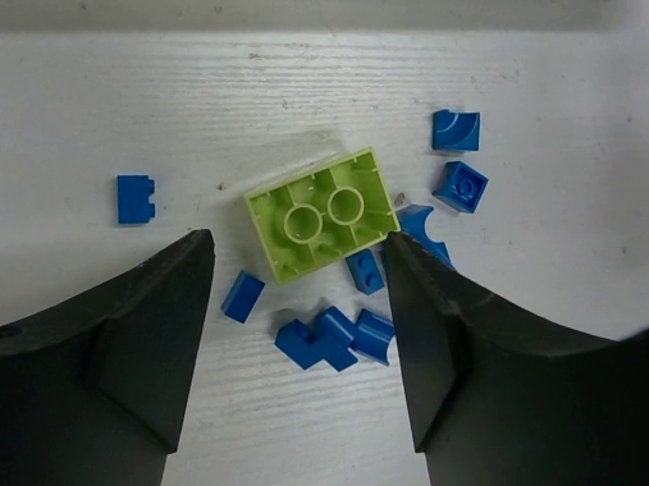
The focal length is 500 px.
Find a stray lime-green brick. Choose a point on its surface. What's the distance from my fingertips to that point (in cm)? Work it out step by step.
Where the fingertips would meet: pixel (305, 241), depth: about 14.9 cm
Stray lime-green brick: pixel (323, 211), depth: about 16.8 cm
Forward = object depth - fingertip depth = 16.8 - 14.9 = 1.9 cm
Right of the fingertips: about 0.5 cm
Down from the fingertips: about -0.8 cm
Straight-line distance = sqrt(forward^2 + right^2 + down^2) = sqrt(1.9^2 + 0.5^2 + (-0.8)^2) = 2.1 cm
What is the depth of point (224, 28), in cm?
17.6
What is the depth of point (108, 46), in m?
0.163
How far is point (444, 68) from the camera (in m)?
0.205
